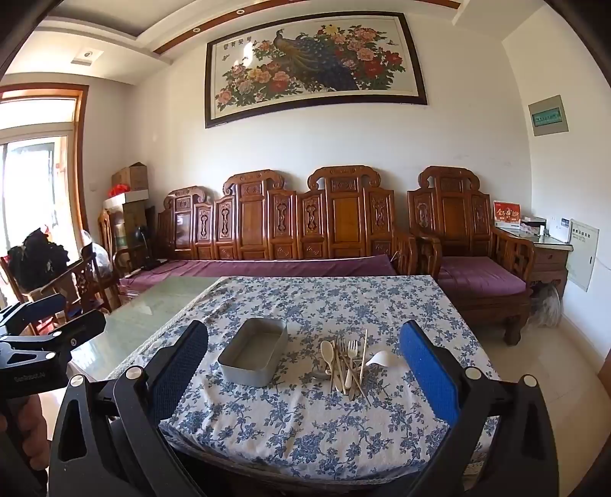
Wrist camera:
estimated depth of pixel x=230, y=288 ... 3 feet
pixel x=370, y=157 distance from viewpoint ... 5 feet
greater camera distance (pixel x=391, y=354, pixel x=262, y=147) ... pixel x=262, y=147
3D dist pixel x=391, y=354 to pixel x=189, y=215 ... 7 feet
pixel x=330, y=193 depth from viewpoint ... 5 feet
